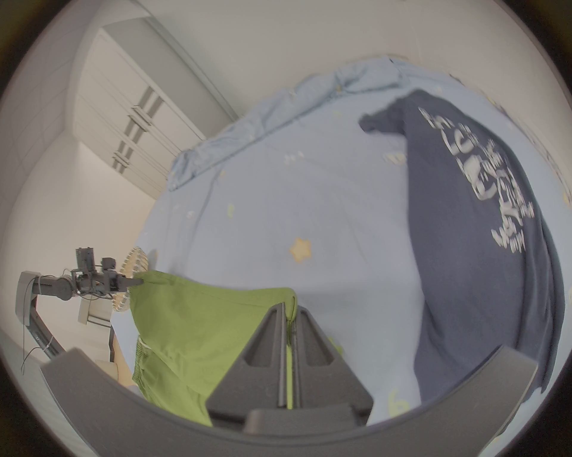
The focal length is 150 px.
The camera depth at the spot at pixel <329, 310> is 16.7 centimeters.
In this image, the depth of the spot at pixel <216, 278> is roughly 27.7 centimeters.
The camera depth at the spot at pixel <367, 289> is 15.9 centimeters.
The spot at pixel <315, 136> has a depth from the camera of 36.4 centimeters.
For the spot at pixel <335, 175> versus the spot at pixel <387, 183>, the deeper object is the spot at pixel <335, 175>.
The z-distance from the camera to the spot at pixel <320, 234> is 22.4 centimeters.
